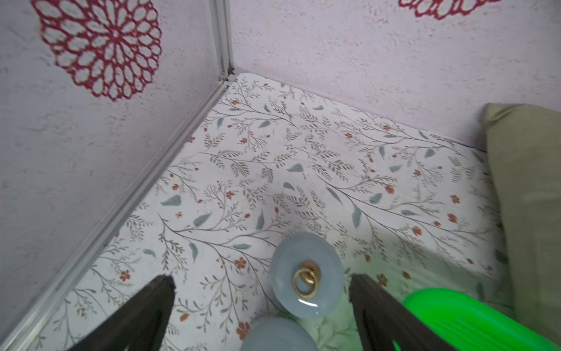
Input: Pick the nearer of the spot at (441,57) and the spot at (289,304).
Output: The spot at (289,304) is in front.
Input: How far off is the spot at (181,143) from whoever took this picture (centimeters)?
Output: 39.0 cm, roughly.
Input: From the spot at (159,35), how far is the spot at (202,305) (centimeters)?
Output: ~41.0 cm
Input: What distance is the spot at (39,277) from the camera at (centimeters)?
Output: Close to 28.4 cm.
